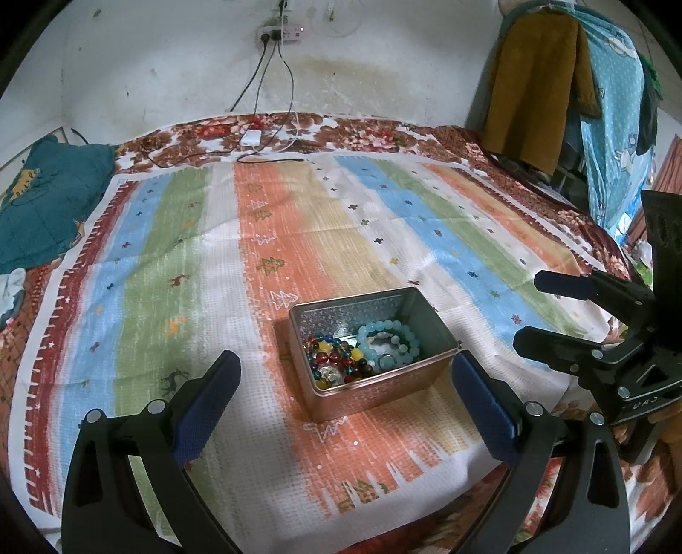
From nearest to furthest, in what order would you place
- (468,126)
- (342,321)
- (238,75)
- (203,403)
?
(203,403)
(342,321)
(238,75)
(468,126)

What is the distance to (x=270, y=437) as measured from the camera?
197 mm

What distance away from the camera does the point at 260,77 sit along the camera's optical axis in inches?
30.36

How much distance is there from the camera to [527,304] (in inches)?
15.31

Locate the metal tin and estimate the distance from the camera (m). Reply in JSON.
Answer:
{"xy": [422, 375], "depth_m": 0.227}

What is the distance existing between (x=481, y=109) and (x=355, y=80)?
0.841 meters

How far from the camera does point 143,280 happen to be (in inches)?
11.85

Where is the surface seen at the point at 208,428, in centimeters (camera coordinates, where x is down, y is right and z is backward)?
(5.3, -4.9, -7.4)

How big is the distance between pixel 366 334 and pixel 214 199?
43.4cm

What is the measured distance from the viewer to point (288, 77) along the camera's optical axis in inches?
31.96

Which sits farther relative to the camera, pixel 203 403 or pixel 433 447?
pixel 433 447

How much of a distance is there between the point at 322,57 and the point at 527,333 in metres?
1.185

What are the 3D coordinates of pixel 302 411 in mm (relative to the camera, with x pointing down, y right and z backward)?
(124, -41, -226)

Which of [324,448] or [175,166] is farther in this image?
[175,166]

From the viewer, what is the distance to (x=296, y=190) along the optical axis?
1.869ft

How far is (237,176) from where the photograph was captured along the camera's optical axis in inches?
22.92

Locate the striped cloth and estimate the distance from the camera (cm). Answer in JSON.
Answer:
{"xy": [384, 239], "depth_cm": 46.4}

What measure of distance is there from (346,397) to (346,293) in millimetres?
177

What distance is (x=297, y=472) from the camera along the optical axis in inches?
6.93
